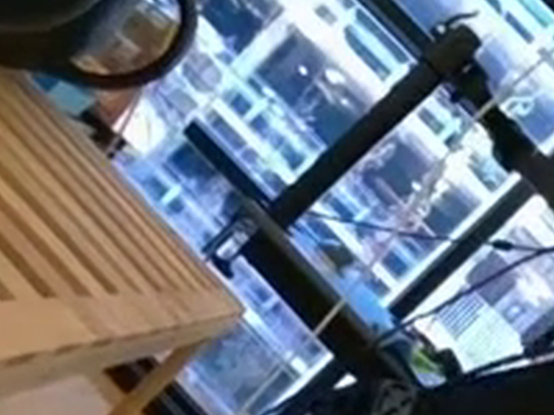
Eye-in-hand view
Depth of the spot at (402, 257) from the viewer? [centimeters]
~322.2 centimeters
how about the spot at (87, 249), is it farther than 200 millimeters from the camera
yes
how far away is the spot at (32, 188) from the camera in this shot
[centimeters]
~31.3 centimeters
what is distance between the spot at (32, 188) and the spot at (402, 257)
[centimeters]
~296.3 centimeters
